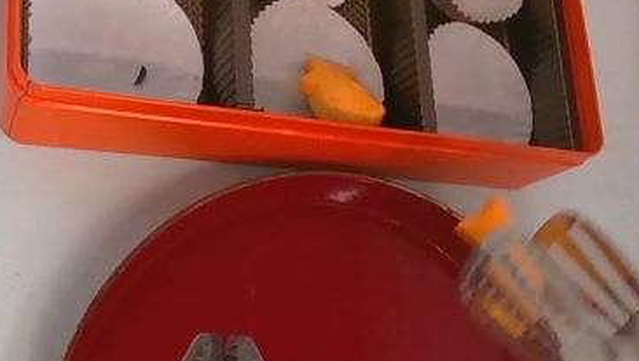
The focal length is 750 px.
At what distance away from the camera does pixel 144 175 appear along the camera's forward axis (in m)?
0.369

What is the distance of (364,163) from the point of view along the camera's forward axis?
0.405 m

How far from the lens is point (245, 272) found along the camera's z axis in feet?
1.225

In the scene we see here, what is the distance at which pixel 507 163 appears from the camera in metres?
0.424

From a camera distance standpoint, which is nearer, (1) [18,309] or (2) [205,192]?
(1) [18,309]

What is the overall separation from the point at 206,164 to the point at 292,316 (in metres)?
0.090

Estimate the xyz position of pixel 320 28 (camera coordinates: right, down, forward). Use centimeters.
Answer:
(-0.2, -8.3, 43.0)

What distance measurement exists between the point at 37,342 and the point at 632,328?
25.0 cm

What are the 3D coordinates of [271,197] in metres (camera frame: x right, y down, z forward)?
(-0.026, 0.009, 0.384)

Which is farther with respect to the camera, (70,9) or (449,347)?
(449,347)

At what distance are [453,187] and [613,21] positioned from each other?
20.7 centimetres

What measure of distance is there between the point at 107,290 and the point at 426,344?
0.601 ft

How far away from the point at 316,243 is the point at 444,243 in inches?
3.04

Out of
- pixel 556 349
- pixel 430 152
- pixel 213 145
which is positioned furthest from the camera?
pixel 430 152

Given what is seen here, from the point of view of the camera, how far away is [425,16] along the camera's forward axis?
0.424 metres

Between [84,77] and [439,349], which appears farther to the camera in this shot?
[439,349]

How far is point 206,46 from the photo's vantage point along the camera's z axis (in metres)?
0.392

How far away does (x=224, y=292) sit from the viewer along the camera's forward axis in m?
0.365

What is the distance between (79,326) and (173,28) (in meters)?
0.163

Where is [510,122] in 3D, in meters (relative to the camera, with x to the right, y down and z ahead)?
(0.114, -0.033, 0.478)

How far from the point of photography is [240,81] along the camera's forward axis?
0.358 meters

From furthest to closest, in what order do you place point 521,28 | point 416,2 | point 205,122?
1. point 521,28
2. point 416,2
3. point 205,122

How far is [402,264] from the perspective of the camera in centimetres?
42.0
